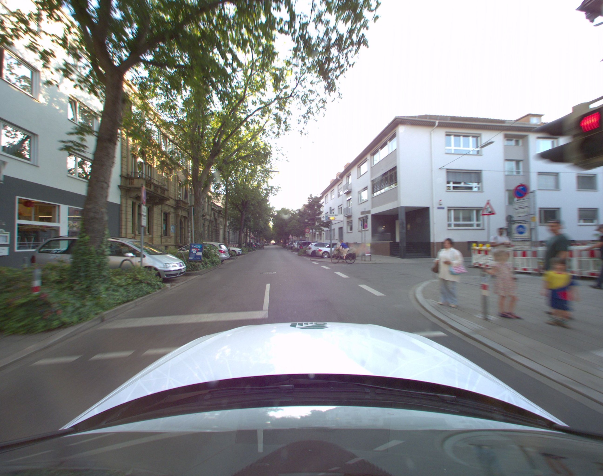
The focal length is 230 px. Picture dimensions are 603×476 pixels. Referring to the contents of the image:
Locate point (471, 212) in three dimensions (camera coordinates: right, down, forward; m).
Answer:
(14.85, -2.11, 20.25)

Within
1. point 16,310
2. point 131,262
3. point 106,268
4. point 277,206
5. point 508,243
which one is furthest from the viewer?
point 277,206

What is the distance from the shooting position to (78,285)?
4965 mm

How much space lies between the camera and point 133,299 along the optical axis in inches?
227

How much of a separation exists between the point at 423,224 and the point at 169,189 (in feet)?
77.8

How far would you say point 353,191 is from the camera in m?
27.8

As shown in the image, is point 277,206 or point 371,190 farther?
point 277,206

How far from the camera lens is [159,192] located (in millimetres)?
17989

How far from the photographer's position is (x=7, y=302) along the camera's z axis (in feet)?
13.5

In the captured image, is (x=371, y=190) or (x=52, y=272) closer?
(x=52, y=272)

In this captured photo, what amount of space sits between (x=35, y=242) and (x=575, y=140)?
18.5 m

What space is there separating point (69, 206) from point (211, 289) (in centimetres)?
996

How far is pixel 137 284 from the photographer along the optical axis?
6.27m

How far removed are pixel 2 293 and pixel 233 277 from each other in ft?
19.6

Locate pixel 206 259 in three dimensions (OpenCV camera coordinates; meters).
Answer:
(-5.80, 1.30, 13.18)

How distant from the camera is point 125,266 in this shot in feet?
25.9

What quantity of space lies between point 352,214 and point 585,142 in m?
25.8

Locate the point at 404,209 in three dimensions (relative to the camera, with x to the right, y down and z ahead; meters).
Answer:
(7.72, -2.09, 17.57)

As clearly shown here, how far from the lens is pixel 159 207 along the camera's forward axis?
66.1 ft

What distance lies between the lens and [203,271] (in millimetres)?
11336

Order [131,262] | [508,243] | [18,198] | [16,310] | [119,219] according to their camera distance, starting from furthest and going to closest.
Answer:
[119,219] → [18,198] → [508,243] → [131,262] → [16,310]

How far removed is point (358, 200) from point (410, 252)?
920 centimetres

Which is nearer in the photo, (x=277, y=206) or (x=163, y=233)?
(x=163, y=233)
